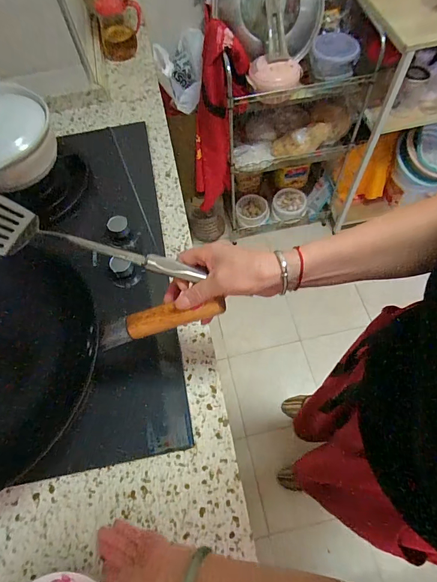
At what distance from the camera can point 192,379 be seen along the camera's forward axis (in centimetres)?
58.6

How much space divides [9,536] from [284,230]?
145.5 cm

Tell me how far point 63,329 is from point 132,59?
841mm

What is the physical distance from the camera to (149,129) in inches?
33.79

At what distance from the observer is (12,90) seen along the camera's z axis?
65.6 centimetres

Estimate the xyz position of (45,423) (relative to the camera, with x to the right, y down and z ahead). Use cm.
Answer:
(-24.6, 18.9, 50.4)

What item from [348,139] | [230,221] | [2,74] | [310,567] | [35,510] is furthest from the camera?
[230,221]

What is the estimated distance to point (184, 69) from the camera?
3.645ft

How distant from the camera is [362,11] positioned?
1073 millimetres

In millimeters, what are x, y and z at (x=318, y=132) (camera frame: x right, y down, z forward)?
(351, -558, 1248)

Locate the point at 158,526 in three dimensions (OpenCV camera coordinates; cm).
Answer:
(-8.4, 33.1, 49.9)

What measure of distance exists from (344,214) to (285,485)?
43.66 inches

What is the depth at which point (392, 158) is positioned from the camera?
144.0 cm

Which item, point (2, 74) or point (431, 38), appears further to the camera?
point (431, 38)

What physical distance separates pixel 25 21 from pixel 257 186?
1001 millimetres

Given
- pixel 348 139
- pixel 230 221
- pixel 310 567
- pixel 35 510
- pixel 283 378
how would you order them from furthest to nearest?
pixel 230 221 > pixel 283 378 > pixel 348 139 > pixel 310 567 > pixel 35 510

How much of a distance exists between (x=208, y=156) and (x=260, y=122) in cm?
29.6

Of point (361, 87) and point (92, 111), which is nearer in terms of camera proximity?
point (92, 111)

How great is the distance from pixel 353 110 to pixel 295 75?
311 millimetres

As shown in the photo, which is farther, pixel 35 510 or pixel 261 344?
pixel 261 344

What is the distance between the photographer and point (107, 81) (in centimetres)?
95.3

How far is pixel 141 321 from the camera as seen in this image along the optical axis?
42.5cm

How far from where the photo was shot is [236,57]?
0.990 m
